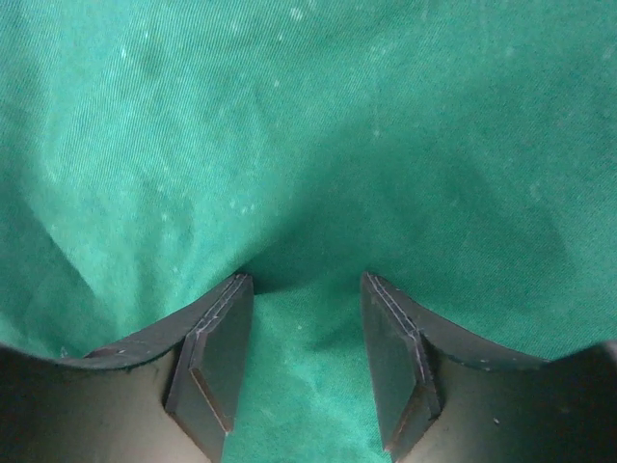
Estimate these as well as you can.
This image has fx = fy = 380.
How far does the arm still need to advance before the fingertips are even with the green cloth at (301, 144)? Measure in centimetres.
2.0 cm
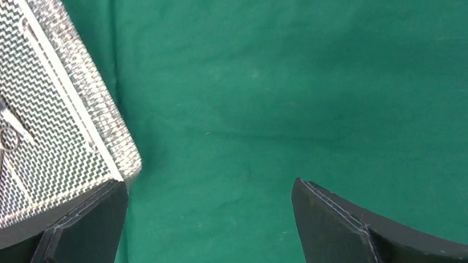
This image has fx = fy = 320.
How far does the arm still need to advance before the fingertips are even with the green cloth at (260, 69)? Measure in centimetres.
15.8 cm
